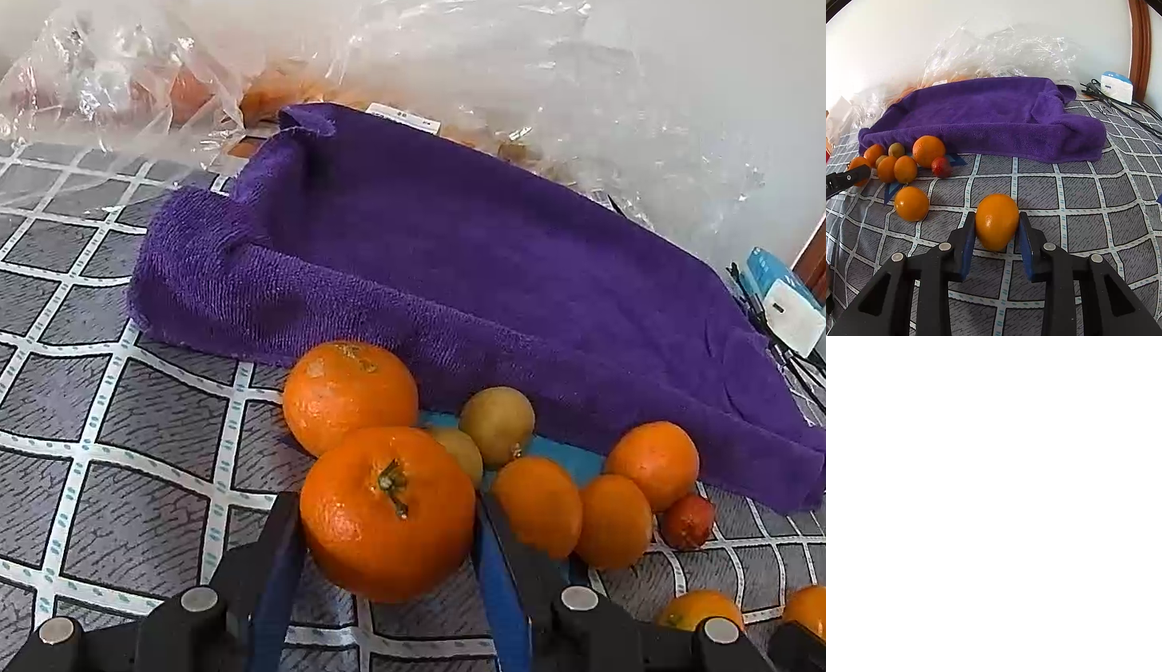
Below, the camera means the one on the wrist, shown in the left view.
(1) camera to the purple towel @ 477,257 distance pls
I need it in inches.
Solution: Roughly 10.7 inches
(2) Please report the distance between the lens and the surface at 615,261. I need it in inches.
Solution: Roughly 13.6 inches
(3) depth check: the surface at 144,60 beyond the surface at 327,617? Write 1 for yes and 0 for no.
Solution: 1
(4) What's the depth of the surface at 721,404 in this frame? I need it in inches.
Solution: Roughly 10.1 inches
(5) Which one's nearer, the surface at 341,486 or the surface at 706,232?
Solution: The surface at 341,486
